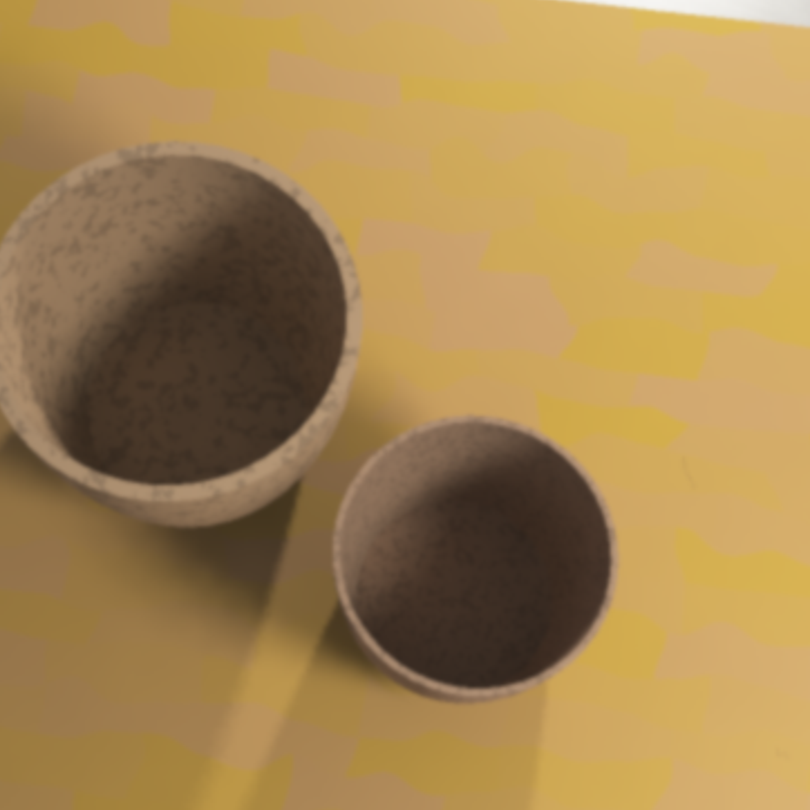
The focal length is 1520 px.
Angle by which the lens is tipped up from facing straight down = 17 deg
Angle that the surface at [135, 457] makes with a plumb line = 90 deg
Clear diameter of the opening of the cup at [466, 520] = 3.2 in
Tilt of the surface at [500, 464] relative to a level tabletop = 85 deg
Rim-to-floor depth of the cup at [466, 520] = 3.0 in
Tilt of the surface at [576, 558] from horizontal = 84 deg
